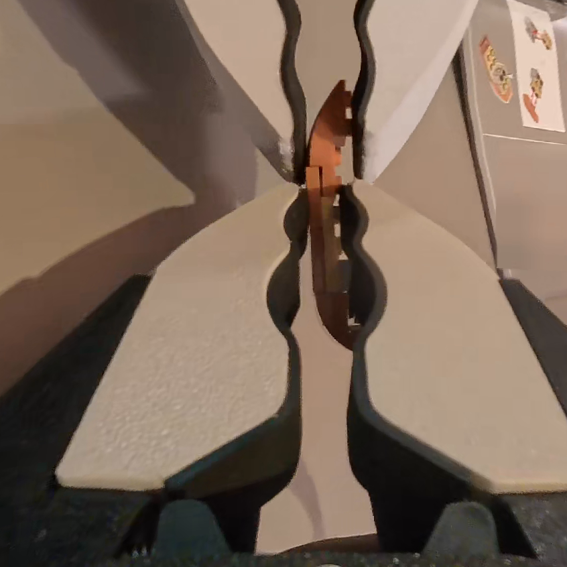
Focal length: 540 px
depth of the surface at (291,393): 7.6 centimeters
3D dist the surface at (215,137) to the surface at (254,240): 9.9 centimeters
depth gap the surface at (124,145) vs the surface at (47,385): 9.6 centimeters
camera range to the surface at (61,472): 6.9 centimeters
the surface at (215,137) farther than the surface at (254,240) by: 8.7 centimeters
depth of the surface at (127,447): 7.1 centimeters
line length the surface at (124,145) to the surface at (61,472): 12.8 centimeters
